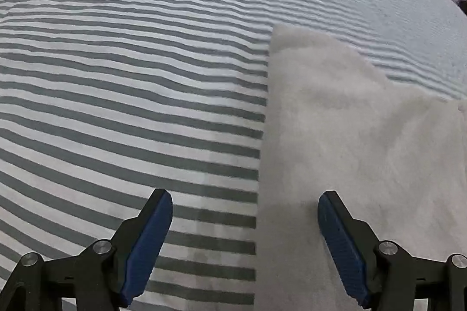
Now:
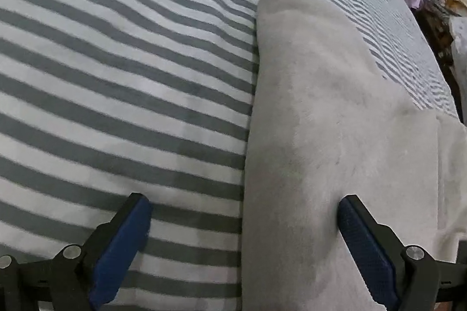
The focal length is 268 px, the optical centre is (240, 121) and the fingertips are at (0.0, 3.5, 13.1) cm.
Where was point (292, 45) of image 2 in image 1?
[288, 79]
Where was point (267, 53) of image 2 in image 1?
[272, 89]
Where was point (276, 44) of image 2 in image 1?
[276, 81]
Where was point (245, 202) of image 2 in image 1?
[259, 204]
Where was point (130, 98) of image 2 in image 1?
[172, 140]
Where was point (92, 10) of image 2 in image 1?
[140, 86]
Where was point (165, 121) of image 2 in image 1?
[196, 152]
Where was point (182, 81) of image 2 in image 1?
[209, 123]
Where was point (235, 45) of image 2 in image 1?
[253, 88]
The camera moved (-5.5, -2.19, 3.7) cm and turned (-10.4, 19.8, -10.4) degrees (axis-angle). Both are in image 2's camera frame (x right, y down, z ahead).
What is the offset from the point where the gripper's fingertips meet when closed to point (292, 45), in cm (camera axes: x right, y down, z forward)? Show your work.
In image 1: (288, 79)
Lens distortion: small
With the camera's turn undone = (288, 79) rotated by (10.4, -19.8, 10.4) degrees = (206, 29)
Parallax in x = 206 - 292 = -86 px
Pixels from centre = 206 - 240 = -34 px
Depth = (focal length · move right - pixels from centre · move ahead) / parallax = (268 · (-5.5) - (-34) · 3.7) / (-86) = (-1474 - (-125.8)) / (-86) = -1348.2 / (-86) = 15.7 cm
Right of the camera ≈ 3.2 cm
Down from the camera ≈ -4.6 cm
From the fingertips = (right, down, depth) - fingertips = (3.2, -4.6, 15.7) - (0.0, 3.5, 13.1) = (3.2, -8.1, 2.6) cm
Is that point where the fingertips would close? no
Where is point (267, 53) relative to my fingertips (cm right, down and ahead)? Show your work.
In image 1: (272, 89)
Lens distortion: small
With the camera's turn undone = (272, 89) rotated by (10.4, -19.8, 10.4) degrees = (188, 35)
Parallax in x = 188 - 267 = -79 px
Pixels from centre = 188 - 240 = -52 px
Depth = (focal length · move right - pixels from centre · move ahead) / parallax = (268 · (-5.5) - (-52) · 3.7) / (-79) = (-1474 - (-192.4)) / (-79) = -1281.6 / (-79) = 16.2 cm
Right of the camera = (x - centre x) · depth / focal length = (267 - 240) · 16.2 / 268 = 1.6 cm
Down from the camera = (y - centre y) · depth / focal length = (53 - 121) · 16.2 / 268 = -4.1 cm
From the fingertips = (right, down, depth) - fingertips = (1.6, -4.1, 16.2) - (0.0, 3.5, 13.1) = (1.6, -7.6, 3.1) cm
Is that point where the fingertips would close? no
